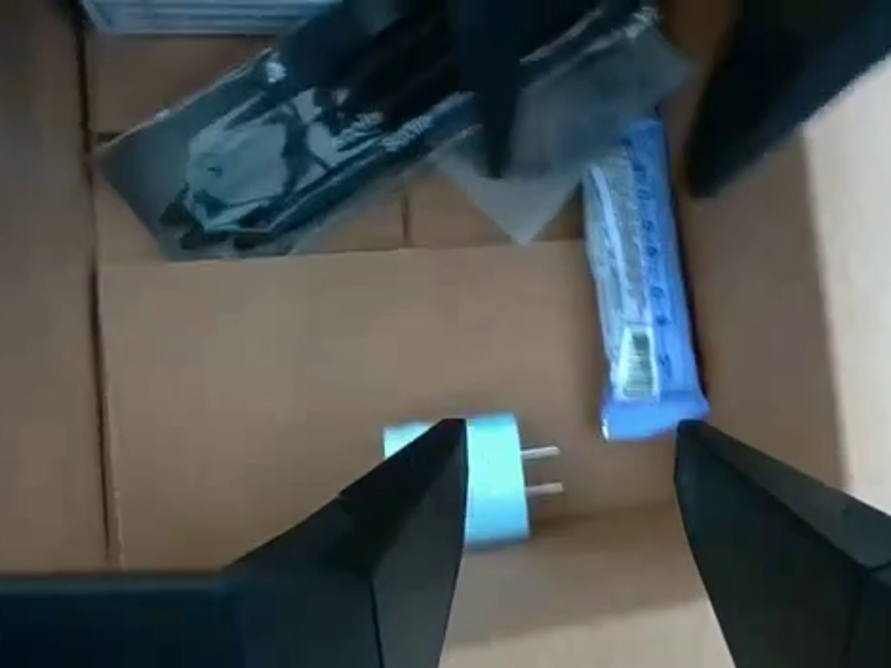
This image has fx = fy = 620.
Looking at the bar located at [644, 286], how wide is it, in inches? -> 1.3 inches.
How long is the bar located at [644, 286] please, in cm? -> 10.4 centimeters.
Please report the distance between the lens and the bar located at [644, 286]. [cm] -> 22.5 centimeters.
